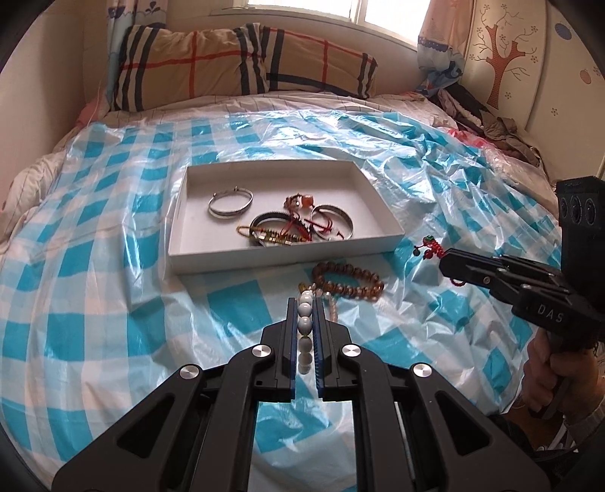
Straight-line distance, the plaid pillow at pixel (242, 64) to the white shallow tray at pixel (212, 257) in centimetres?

85.7

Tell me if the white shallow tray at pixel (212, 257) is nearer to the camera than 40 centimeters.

Yep

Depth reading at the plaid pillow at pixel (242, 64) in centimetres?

68.2

